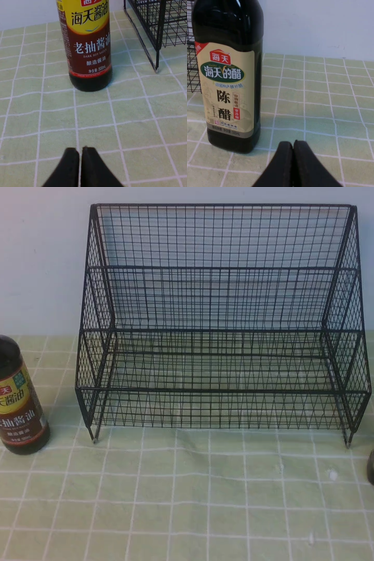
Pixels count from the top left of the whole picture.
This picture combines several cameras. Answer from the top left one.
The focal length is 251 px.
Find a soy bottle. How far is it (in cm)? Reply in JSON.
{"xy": [90, 50], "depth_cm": 31.0}
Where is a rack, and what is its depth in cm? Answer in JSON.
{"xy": [157, 42], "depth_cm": 34.6}
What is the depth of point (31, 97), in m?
0.369
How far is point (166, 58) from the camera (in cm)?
39.4
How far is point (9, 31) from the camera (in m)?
0.541
